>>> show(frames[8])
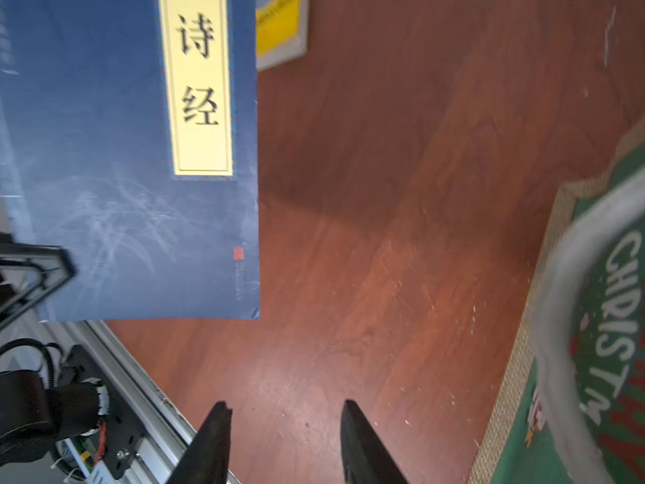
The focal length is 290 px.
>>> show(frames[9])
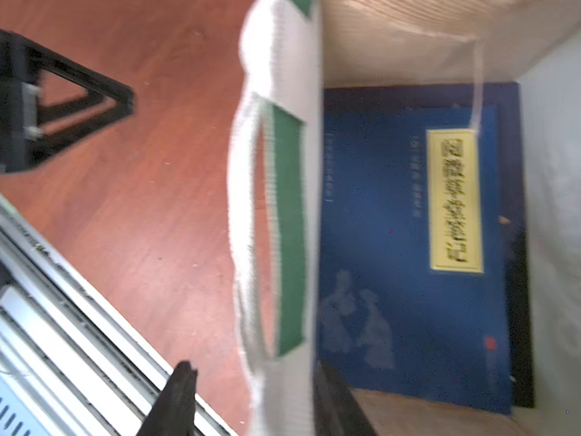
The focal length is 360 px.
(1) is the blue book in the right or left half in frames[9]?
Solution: right
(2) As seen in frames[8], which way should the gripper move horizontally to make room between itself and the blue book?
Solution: right
